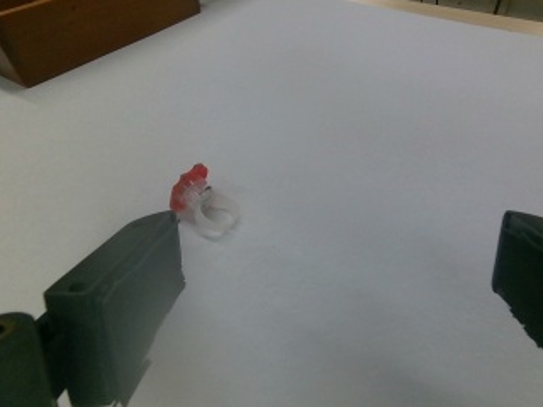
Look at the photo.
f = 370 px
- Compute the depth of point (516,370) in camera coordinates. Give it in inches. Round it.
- 5 in
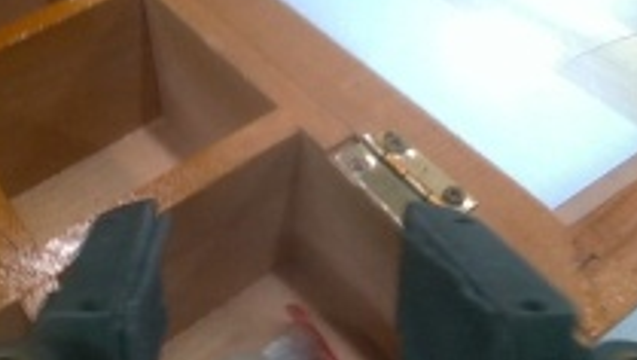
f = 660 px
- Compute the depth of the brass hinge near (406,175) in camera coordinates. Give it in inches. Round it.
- 5 in
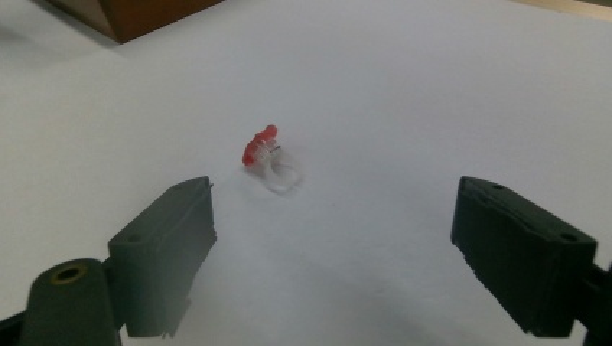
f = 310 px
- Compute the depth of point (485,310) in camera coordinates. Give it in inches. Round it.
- 5 in
